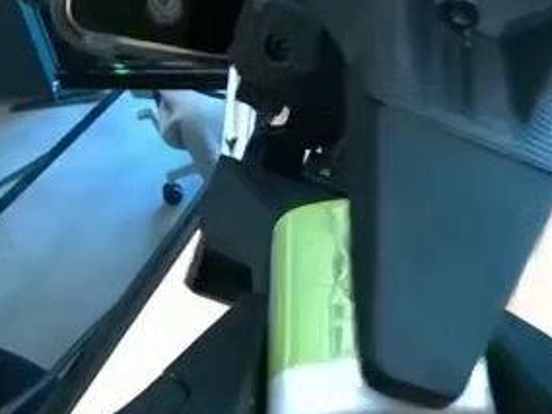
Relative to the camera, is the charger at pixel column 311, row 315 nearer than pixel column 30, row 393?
yes
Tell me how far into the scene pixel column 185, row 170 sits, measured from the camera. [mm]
1992 millimeters
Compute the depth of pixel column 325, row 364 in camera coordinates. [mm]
79 millimeters
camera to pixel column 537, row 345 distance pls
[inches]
3 inches
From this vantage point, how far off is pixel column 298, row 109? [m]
0.15 meters
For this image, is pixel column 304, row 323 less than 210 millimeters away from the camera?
yes
